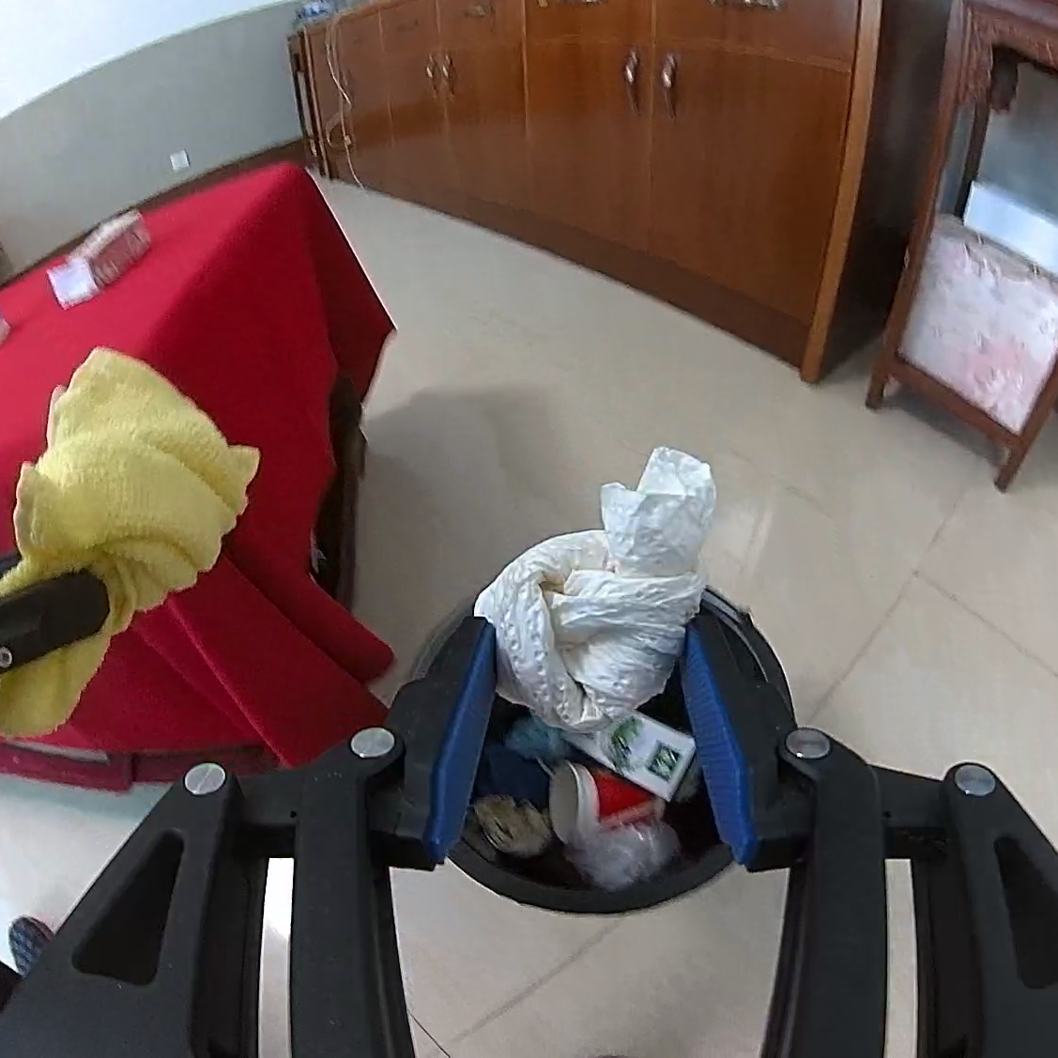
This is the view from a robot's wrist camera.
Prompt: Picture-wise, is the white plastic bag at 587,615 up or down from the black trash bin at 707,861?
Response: up

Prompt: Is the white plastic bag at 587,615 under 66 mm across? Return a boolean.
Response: true

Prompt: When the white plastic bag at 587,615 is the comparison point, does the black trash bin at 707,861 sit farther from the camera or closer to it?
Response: farther

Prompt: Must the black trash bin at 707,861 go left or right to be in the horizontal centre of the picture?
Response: left

